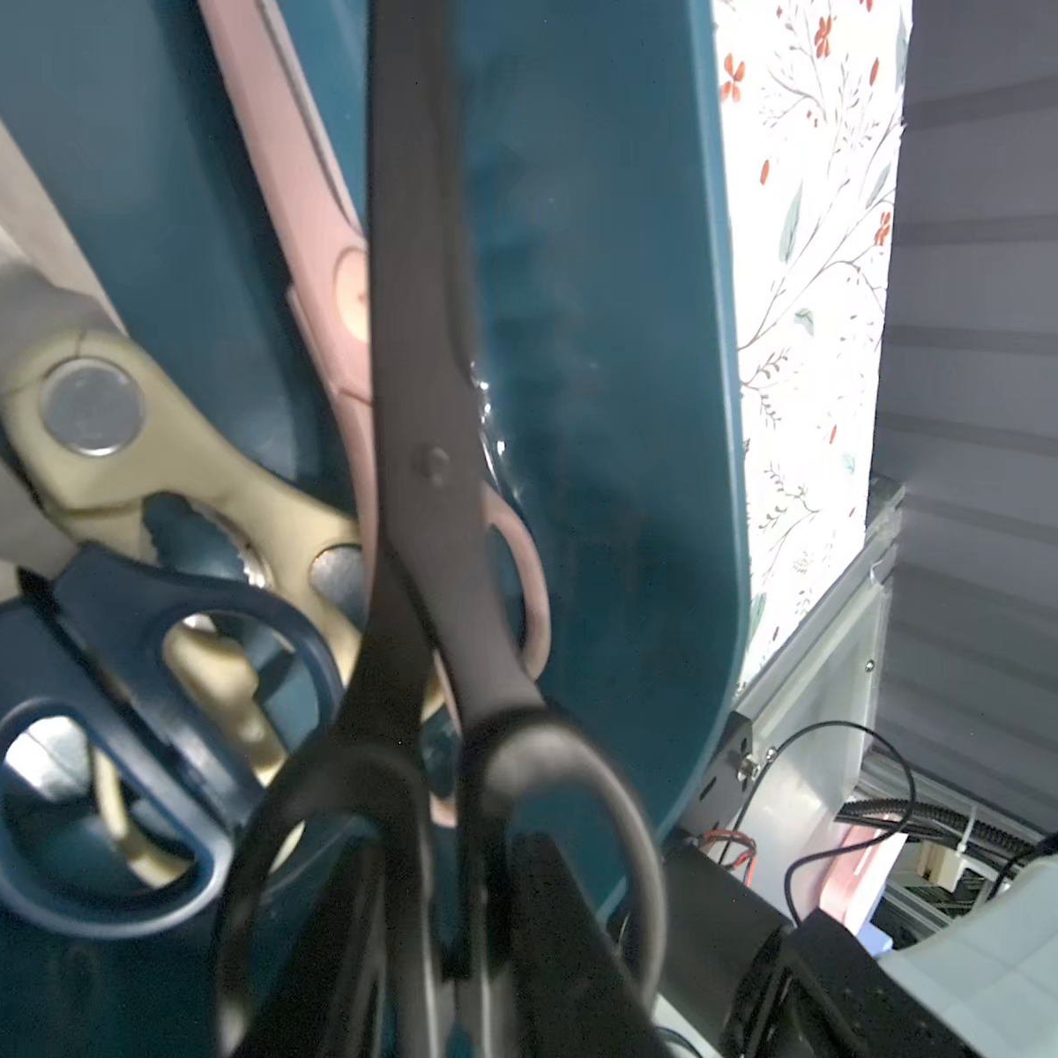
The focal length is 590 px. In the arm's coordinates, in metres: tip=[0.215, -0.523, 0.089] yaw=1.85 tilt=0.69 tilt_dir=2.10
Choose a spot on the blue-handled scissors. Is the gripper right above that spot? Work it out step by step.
Blue-handled scissors: pixel (68, 629)
Spot straight below the gripper: (279, 687)
Error right in the picture ≈ -0.040 m
Error up in the picture ≈ 0.032 m
Picture right, in the arm's axes = (cos(yaw), sin(yaw)) = (cos(1.85), sin(1.85)) = (-0.276, 0.961)
Picture up, in the arm's axes = (-sin(yaw), cos(yaw)) = (-0.961, -0.276)
Move = error right × picture right + error up × picture up = -0.040 × (-0.276, 0.961) + 0.032 × (-0.961, -0.276) = (-0.020, -0.047) m
Target = tip + move = (0.215, -0.523) + (-0.020, -0.047) = (0.195, -0.570) m
Distance to move = √((-0.020)² + (-0.047)²) = 0.051 m
Lined up (within 0.02 m)? 0.051 ≥ 0.02, so no
